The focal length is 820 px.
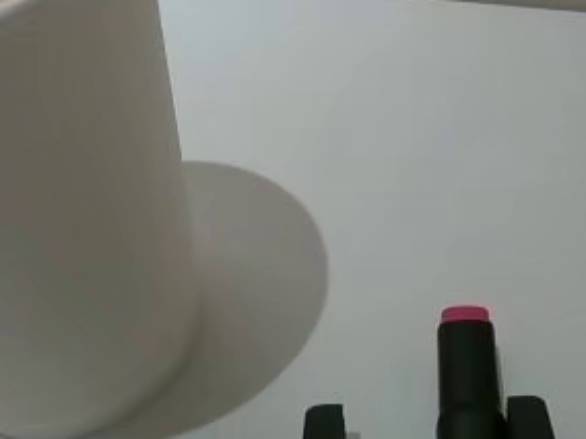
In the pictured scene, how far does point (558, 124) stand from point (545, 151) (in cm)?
1.3

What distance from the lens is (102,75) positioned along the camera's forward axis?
14.5 cm

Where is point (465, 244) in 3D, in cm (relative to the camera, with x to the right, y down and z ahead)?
(5.0, 0.7, 22.9)

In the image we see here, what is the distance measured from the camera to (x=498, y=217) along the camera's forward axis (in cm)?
23.4

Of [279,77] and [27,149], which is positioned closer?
[27,149]

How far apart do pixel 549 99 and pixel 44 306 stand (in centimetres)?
17.3

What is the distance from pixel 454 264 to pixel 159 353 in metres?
0.082

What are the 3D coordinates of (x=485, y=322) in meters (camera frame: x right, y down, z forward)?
(0.045, 0.024, 0.187)

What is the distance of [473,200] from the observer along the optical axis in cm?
23.9

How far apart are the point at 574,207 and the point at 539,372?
0.185ft

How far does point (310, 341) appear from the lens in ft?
0.712

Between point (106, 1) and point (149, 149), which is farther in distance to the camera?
point (149, 149)

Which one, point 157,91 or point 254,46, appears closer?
point 157,91

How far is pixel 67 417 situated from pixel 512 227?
0.419 feet

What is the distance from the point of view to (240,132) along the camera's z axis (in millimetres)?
270

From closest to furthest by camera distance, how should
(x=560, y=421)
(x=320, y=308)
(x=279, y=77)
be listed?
(x=560, y=421) → (x=320, y=308) → (x=279, y=77)

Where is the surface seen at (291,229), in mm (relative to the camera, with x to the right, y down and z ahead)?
(0, 3, 242)

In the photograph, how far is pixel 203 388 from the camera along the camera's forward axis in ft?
0.700

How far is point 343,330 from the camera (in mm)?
218

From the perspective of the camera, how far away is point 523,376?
0.201 m

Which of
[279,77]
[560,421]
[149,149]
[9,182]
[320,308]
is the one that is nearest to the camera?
[9,182]

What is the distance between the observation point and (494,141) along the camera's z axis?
25.4 cm
